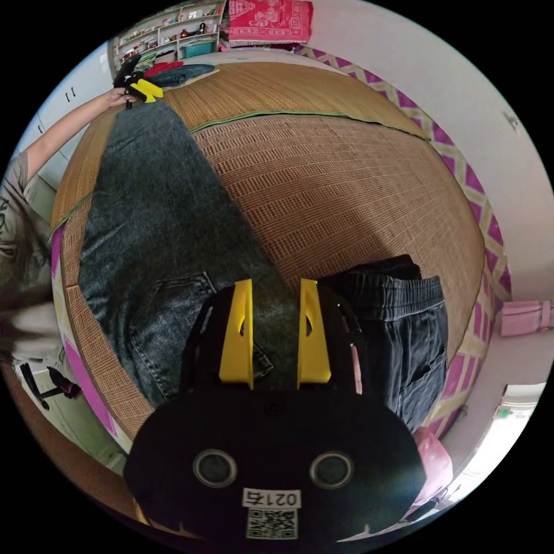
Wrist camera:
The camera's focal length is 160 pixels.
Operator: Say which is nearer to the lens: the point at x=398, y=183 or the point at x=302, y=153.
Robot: The point at x=302, y=153.
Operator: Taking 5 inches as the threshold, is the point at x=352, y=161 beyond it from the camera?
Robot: Yes.
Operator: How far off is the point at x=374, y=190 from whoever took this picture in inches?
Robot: 12.7 inches.
